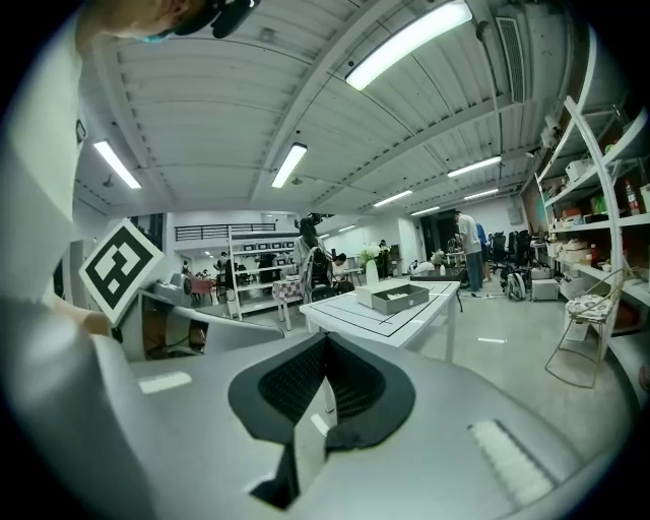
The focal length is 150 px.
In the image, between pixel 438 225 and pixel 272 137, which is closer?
pixel 272 137

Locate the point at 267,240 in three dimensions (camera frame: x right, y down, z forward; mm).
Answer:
(-1434, -398, 3506)

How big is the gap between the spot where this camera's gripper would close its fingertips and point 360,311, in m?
0.562

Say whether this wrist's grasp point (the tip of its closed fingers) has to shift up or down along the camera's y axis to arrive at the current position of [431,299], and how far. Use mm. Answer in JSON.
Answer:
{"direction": "down", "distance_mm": 139}

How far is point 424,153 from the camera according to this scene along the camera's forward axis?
93.51 inches

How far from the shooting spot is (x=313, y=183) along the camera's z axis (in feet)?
11.038

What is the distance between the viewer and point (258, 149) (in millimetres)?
1965

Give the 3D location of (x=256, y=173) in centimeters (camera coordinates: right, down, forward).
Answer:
(-136.9, -161.3, 257.8)

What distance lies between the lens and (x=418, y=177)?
3.360m

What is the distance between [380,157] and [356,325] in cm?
305.1

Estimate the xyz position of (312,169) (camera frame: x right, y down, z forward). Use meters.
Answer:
(-0.303, -1.744, 2.788)

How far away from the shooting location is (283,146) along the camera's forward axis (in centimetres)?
200.5

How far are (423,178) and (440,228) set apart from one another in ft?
6.897

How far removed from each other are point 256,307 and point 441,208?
6243mm

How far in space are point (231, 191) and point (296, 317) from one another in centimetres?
308.7

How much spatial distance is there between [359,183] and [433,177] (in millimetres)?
2048

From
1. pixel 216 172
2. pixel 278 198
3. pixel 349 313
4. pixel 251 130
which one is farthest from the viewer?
pixel 278 198

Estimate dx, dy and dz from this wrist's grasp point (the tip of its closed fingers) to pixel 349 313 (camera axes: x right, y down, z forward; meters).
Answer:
(0.100, 0.184, 0.508)

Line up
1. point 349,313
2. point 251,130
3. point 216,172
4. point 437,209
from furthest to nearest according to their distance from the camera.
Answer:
point 437,209, point 216,172, point 251,130, point 349,313

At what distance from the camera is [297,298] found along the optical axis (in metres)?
2.224

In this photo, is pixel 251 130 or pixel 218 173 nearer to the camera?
pixel 251 130

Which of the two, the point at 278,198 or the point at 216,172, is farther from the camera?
the point at 278,198

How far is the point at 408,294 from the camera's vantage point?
701 mm

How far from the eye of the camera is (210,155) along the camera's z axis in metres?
1.773

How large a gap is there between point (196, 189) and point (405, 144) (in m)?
4.134

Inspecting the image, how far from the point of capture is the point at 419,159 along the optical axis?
8.520 feet

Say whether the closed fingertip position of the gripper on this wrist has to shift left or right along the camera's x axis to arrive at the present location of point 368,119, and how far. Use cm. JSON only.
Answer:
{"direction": "right", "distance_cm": 55.9}
